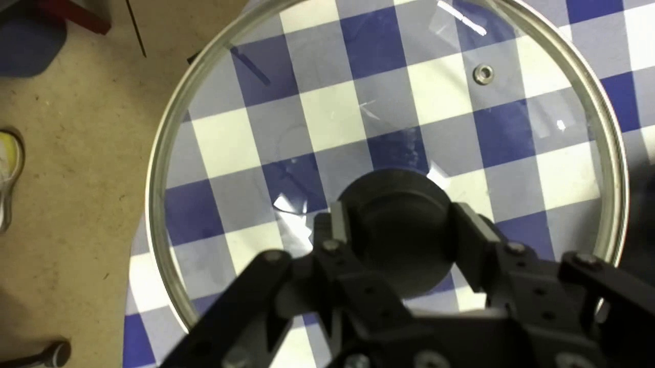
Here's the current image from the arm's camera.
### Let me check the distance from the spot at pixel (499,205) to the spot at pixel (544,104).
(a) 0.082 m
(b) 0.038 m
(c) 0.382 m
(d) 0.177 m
a

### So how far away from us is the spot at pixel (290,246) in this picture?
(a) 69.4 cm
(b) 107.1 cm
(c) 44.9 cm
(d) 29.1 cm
d

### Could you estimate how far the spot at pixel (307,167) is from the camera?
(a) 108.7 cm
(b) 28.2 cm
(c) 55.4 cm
b

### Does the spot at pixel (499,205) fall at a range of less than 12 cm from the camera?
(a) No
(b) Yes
a

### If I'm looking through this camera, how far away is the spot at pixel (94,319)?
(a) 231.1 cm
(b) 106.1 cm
b

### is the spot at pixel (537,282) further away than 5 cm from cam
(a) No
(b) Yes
b

